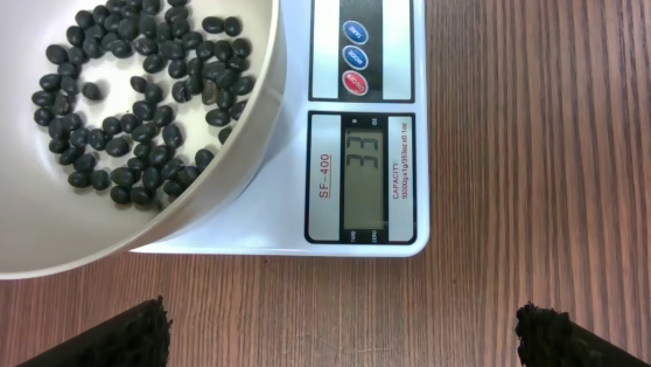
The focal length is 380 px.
How far back from the lens is the display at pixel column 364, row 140 (centimeters)? Reply in plain English.
=> Seen from the camera, the display lies at a depth of 19.6 centimeters.
how much sideways and how much vertical for the gripper to target the display
(Unit: centimeters) Reply in plain English.
=> Depth aside, aligning with the display needs a move of 0.6 centimeters to the right and 0.9 centimeters up.
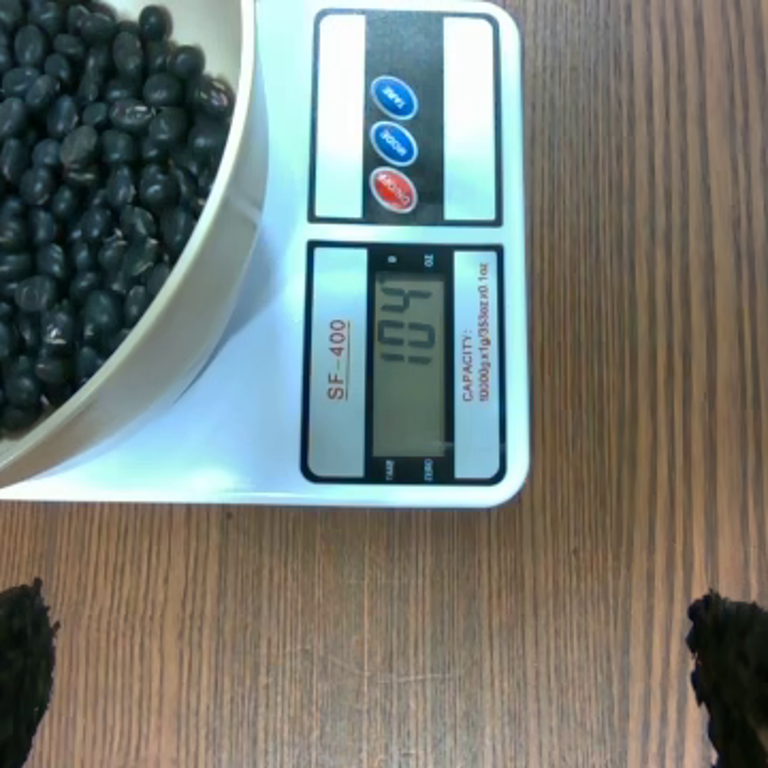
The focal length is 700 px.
How far back from the lens is the display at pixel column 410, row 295 (centimeters)? Reply in plain English.
=> Seen from the camera, the display lies at a depth of 19.6 centimeters.
how much sideways and how much vertical for the gripper to target the display
(Unit: centimeters) Reply in plain English.
=> Depth aside, aligning with the display needs a move of 0.6 centimeters to the right and 0.9 centimeters up.
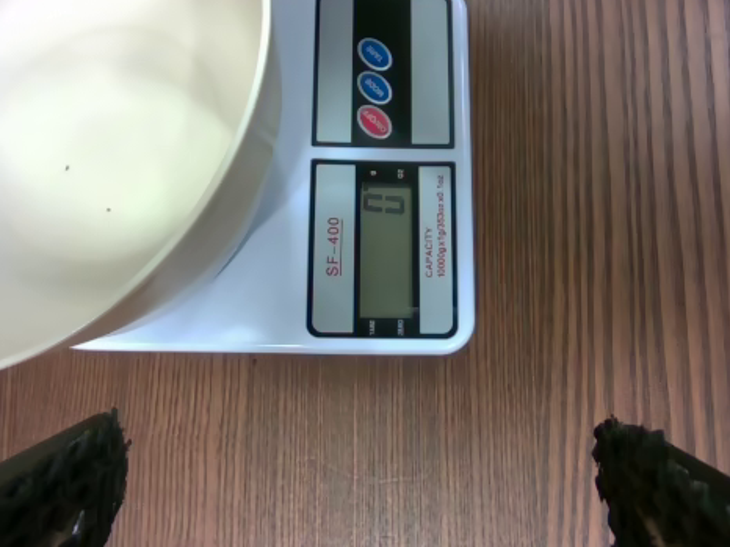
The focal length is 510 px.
How far back from the lens is the display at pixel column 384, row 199 (centimeters)? Reply in plain English.
=> Seen from the camera, the display lies at a depth of 19.5 centimeters.
how much sideways and how much vertical for the gripper to target the display
(Unit: centimeters) Reply in plain English.
=> Depth aside, aligning with the display needs a move of 0.5 centimeters to the right and 0.9 centimeters up.
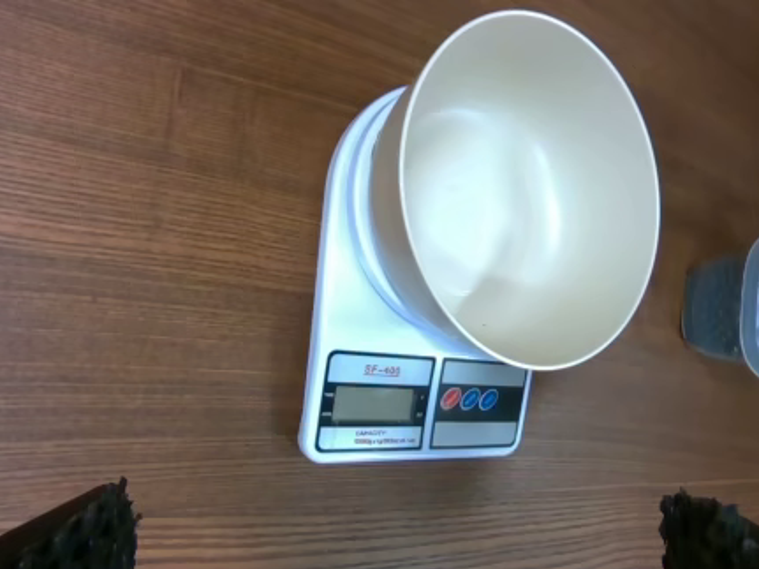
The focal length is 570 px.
How far back from the lens is the display (centimeters)? Reply in plain English.
=> Seen from the camera, the display lies at a depth of 31.2 centimeters.
